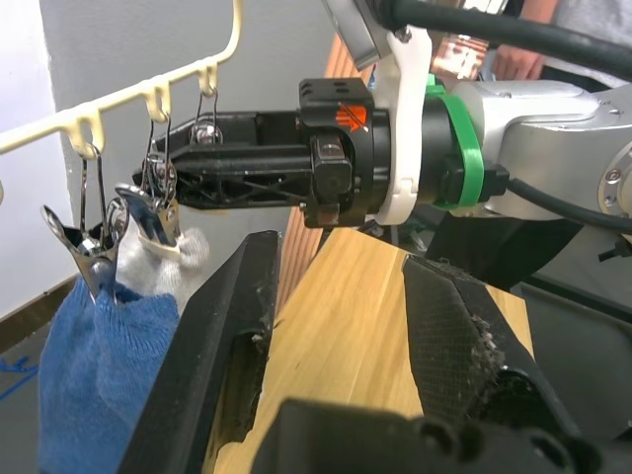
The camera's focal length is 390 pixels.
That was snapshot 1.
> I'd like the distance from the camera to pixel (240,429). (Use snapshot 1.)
7.0cm.
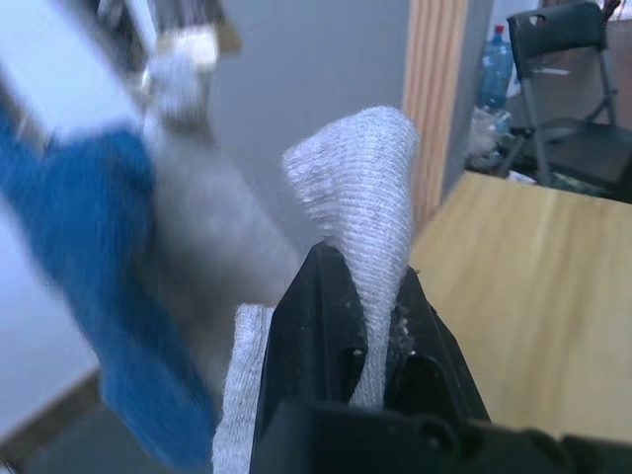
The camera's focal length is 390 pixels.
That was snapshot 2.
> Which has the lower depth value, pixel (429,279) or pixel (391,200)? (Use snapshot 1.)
Pixel (429,279).
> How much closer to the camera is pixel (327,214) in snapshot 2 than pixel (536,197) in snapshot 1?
7.2cm.
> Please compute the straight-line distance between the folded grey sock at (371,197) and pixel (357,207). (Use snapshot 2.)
0.3cm.
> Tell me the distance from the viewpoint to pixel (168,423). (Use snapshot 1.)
5.1cm.
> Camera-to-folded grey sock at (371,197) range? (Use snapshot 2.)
7.5cm.
